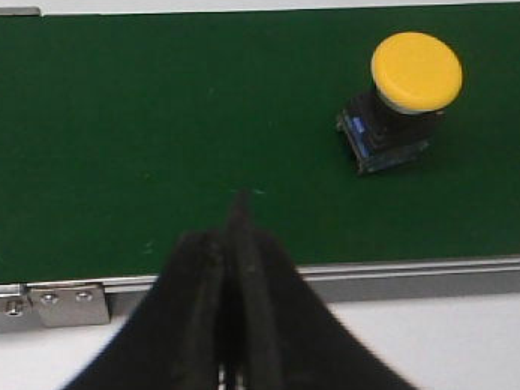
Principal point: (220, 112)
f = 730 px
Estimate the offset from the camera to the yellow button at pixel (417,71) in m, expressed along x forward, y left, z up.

(0.320, -0.086, 0.018)

